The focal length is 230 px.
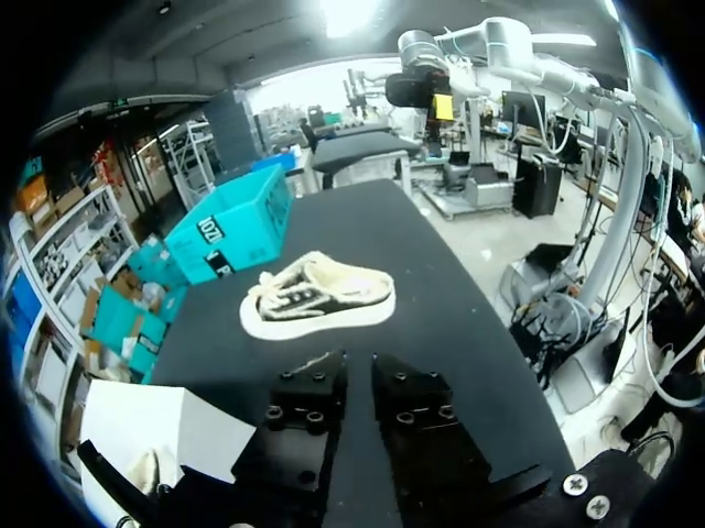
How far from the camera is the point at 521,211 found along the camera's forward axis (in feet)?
5.87

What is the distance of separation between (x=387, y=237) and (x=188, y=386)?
0.52 m

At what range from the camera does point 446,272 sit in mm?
408

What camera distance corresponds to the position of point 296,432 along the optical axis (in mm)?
61

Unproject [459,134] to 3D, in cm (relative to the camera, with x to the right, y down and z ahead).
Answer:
(168.2, -227.1, 315.8)

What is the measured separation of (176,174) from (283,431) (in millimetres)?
4278

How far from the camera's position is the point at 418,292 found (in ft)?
1.26

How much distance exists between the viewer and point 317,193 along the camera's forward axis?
0.85 meters

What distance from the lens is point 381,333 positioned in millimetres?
336

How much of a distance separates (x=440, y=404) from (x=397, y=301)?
307mm

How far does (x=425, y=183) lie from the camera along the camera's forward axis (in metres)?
2.45

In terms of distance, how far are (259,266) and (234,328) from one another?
18.4 centimetres

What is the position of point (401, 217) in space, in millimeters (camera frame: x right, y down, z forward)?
(111, -139, 595)

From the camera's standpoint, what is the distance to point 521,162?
1577 mm

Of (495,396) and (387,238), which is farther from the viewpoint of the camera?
(387,238)

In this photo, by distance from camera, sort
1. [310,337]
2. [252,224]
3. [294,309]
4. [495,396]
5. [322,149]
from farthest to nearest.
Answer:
[322,149], [252,224], [310,337], [294,309], [495,396]

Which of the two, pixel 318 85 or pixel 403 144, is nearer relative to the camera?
pixel 403 144

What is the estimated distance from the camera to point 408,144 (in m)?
1.39

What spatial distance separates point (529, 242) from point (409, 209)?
4.901 feet

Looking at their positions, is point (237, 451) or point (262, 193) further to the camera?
point (262, 193)

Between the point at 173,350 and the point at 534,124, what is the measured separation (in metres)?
2.65

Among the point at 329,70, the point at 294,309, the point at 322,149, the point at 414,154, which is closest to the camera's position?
the point at 294,309

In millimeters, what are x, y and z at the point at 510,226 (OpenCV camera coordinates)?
(1311, -385, 1691)
